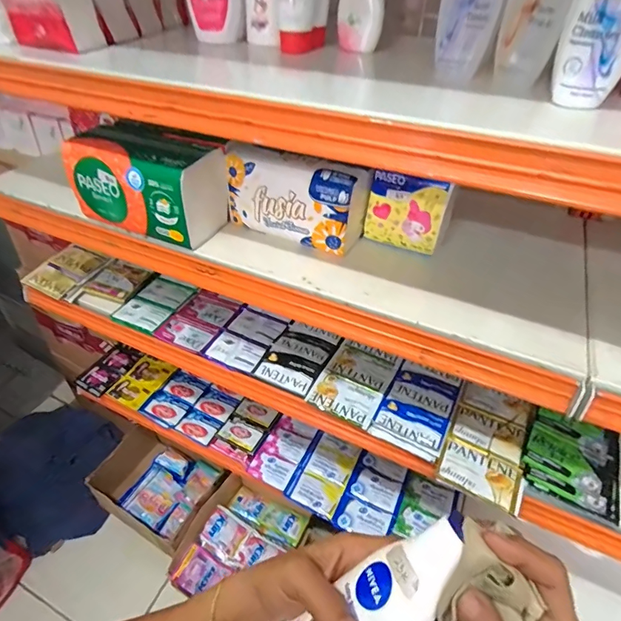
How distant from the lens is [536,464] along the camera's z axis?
541 millimetres

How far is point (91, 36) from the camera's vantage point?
0.493 m

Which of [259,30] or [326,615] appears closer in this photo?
[326,615]

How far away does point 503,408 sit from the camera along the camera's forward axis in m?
0.615

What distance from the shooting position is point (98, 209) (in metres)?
0.560

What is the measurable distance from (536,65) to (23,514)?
6.067ft

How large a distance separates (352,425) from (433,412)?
0.115 meters

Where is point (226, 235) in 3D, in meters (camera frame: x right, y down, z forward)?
(-0.117, -0.104, 0.571)

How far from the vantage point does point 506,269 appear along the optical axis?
57.8 centimetres

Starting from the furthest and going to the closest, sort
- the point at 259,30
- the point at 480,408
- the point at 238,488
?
the point at 238,488 > the point at 480,408 > the point at 259,30

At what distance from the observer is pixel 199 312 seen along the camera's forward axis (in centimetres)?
74.8

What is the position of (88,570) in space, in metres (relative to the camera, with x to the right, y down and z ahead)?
(-0.754, 0.880, 1.378)

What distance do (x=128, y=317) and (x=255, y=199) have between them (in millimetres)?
356

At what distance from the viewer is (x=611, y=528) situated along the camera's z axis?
501 mm

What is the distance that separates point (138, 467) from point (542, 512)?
123.0cm

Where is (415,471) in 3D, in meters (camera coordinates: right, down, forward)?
(0.134, 0.207, 0.545)

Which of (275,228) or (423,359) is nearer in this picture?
(423,359)

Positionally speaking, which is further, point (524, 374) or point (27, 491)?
point (27, 491)

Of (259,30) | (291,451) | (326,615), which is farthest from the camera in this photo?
(291,451)

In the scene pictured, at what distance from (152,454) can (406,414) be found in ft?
3.629

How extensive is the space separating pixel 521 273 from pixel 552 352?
17.2 cm

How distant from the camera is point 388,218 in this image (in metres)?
0.528

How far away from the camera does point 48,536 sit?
1354 millimetres
